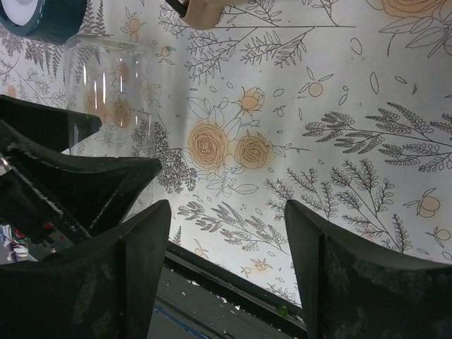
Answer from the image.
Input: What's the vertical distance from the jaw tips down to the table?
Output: I'd estimate 73 mm.
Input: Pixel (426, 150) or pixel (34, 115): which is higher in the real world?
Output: Pixel (34, 115) is higher.
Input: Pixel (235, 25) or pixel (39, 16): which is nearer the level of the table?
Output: It's pixel (235, 25).
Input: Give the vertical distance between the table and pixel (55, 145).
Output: Its height is 57 mm.
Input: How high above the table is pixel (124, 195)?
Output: It's 63 mm up.
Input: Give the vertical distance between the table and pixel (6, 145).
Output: Its height is 137 mm.
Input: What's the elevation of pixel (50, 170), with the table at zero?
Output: Its height is 116 mm.
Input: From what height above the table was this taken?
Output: The camera is at 194 mm.
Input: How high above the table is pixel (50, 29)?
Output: Its height is 22 mm.
